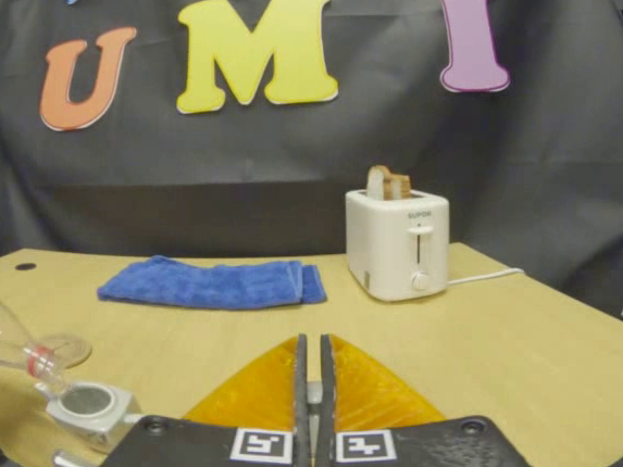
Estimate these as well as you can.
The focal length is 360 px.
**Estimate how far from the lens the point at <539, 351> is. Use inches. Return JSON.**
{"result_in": 12.5}

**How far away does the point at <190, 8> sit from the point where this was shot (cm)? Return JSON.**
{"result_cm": 65.6}

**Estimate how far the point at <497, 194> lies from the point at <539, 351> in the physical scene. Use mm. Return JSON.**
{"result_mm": 459}

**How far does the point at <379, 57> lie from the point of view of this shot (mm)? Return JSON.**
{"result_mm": 633}

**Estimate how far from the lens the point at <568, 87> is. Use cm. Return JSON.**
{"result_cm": 55.8}

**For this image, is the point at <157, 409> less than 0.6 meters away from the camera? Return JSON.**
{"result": true}

